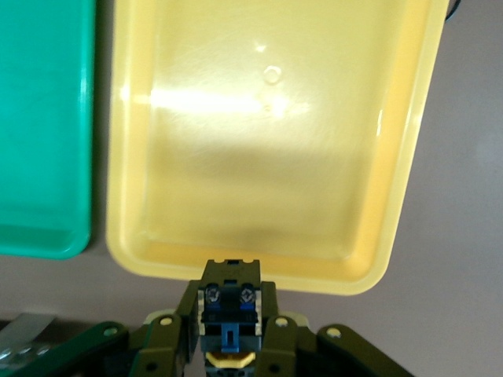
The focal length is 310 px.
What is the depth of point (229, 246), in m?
0.308
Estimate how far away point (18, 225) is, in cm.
29.6
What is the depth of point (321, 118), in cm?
28.6
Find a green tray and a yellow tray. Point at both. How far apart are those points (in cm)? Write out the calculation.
Green tray: pixel (43, 126), depth: about 28.0 cm
Yellow tray: pixel (267, 165), depth: about 29.3 cm
Offset across the image: about 21.1 cm
Depth offset = 29.3 - 28.0 = 1.3 cm
Distance = sqrt(offset across the image^2 + depth offset^2) = sqrt(21.1^2 + 1.3^2) = 21.1 cm
